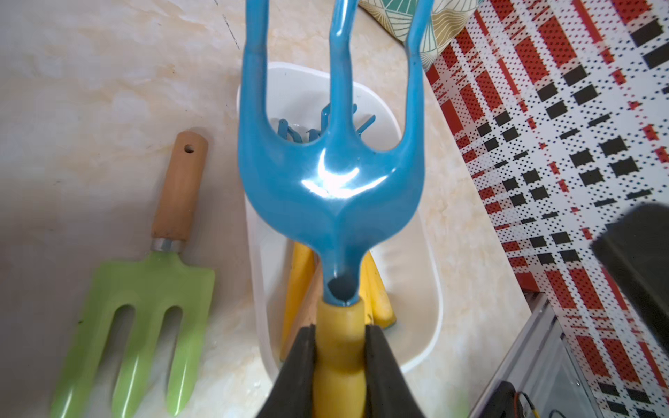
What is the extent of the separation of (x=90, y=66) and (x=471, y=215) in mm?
488

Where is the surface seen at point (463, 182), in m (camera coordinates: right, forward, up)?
(0.220, 0.414, 0.041)

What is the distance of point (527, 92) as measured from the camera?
0.398 meters

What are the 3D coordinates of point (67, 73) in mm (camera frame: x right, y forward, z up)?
(-206, 178, 95)

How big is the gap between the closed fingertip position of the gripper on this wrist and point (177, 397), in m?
0.141

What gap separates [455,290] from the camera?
12.82 inches

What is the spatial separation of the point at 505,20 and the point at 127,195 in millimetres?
574

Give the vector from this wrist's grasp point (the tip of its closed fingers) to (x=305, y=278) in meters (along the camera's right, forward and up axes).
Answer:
(-0.029, 0.107, -0.007)

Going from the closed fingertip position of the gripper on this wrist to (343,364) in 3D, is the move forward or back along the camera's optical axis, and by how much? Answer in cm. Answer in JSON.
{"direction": "back", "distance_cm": 2.2}

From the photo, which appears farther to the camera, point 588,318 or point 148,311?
point 588,318

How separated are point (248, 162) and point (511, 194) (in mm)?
522

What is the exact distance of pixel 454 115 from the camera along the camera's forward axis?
1.647ft

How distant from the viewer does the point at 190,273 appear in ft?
0.567

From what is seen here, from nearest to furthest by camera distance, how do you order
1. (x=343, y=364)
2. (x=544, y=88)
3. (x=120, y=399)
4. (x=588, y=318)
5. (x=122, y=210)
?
1. (x=343, y=364)
2. (x=120, y=399)
3. (x=122, y=210)
4. (x=544, y=88)
5. (x=588, y=318)

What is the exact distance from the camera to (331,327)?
0.075 meters

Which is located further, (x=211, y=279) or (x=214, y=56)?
(x=214, y=56)

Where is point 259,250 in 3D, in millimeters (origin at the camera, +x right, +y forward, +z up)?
(-50, 148, -26)

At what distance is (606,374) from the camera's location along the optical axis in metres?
0.405

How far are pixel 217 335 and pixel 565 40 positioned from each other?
565mm

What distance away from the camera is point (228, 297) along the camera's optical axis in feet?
0.618

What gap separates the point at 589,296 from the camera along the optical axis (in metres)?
0.397

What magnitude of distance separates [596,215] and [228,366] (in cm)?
53.2

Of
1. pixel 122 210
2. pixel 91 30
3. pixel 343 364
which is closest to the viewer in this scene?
pixel 343 364

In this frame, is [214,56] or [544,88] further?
[544,88]

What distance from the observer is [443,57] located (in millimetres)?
493

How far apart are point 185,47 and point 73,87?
0.095 m

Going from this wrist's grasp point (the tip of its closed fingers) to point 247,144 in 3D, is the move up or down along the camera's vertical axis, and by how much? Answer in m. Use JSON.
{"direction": "up", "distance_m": 0.070}
